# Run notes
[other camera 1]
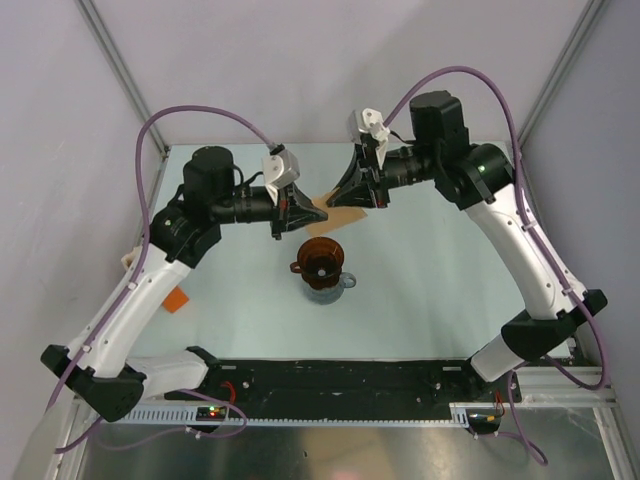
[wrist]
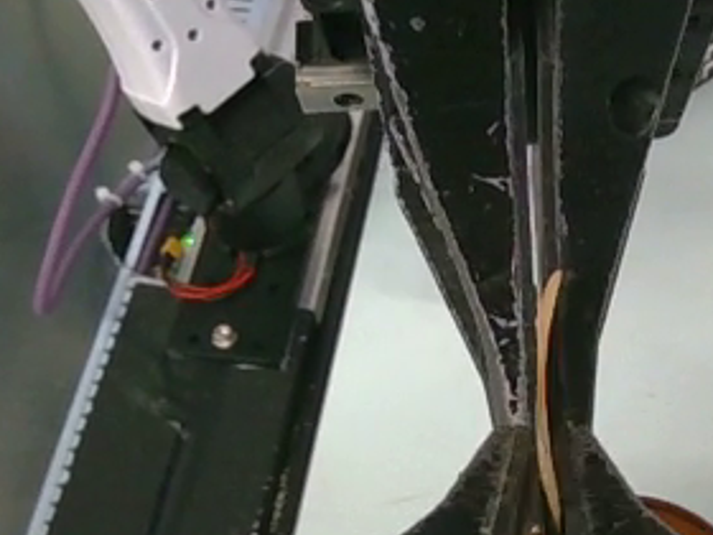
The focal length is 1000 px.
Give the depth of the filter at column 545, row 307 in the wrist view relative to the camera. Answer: That's 16.0 centimeters.
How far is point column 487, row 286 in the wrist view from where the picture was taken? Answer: Roughly 15.9 centimeters.
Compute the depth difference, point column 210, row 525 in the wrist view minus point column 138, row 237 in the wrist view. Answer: Estimated -11.3 centimeters.
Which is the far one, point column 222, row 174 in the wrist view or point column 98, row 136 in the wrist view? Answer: That's point column 98, row 136 in the wrist view.
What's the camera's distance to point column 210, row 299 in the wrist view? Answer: I'd estimate 64.7 centimeters.
